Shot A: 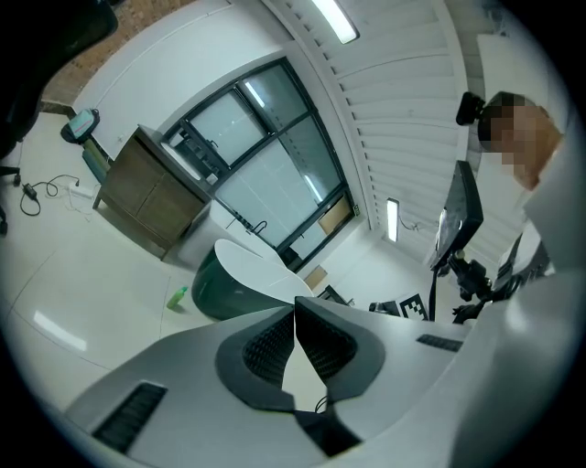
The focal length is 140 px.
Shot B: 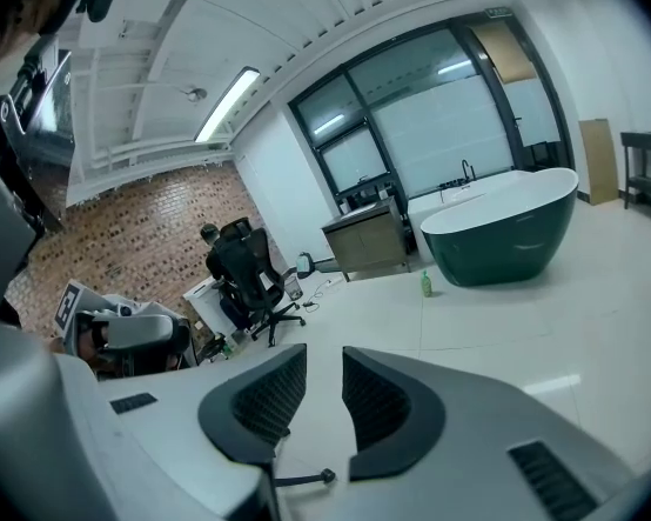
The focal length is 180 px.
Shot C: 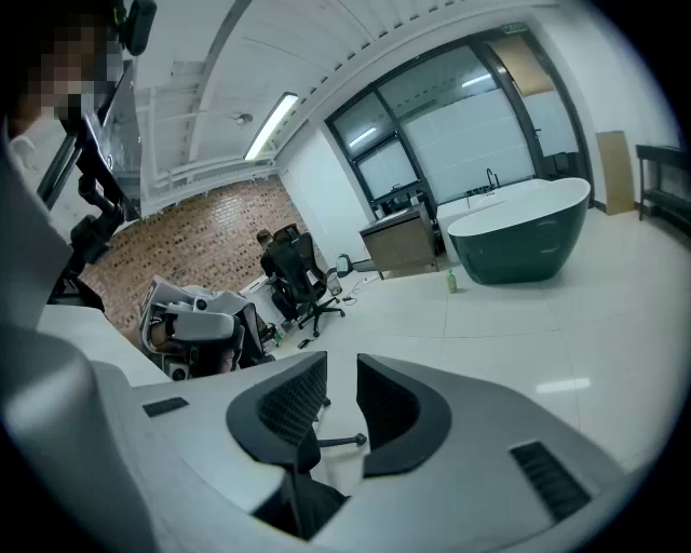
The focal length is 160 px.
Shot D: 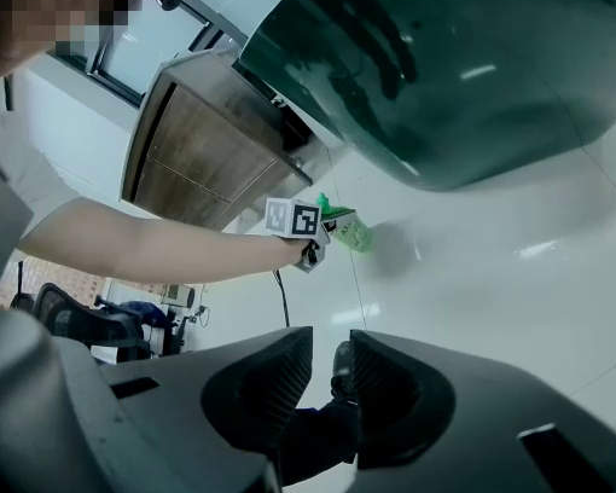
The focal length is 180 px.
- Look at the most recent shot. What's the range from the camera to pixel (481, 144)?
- 0.23 metres.
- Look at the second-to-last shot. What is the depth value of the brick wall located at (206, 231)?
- 1.91 metres.
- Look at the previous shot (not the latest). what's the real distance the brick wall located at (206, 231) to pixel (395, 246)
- 2.58 metres.
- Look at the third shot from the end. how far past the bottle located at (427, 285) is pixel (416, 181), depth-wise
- 0.81 metres.
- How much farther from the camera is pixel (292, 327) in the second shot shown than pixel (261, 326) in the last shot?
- 1.05 metres.
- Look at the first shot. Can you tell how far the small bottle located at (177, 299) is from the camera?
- 0.70 metres.
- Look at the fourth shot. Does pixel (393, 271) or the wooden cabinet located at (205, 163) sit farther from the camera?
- The wooden cabinet located at (205, 163).
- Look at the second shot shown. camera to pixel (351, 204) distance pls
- 2.58 metres.
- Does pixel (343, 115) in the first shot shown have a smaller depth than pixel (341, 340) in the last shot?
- No.
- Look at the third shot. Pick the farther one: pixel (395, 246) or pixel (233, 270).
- Pixel (233, 270).
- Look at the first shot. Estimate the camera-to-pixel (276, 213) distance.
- 2.35 metres.
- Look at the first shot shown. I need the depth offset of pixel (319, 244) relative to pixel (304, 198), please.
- 0.76 metres.
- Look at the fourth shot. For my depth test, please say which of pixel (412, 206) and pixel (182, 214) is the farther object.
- Pixel (182, 214).
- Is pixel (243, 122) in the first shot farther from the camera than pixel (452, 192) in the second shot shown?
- No.
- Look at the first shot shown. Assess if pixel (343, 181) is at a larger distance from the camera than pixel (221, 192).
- Yes.
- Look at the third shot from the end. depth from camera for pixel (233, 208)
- 2.66 metres.
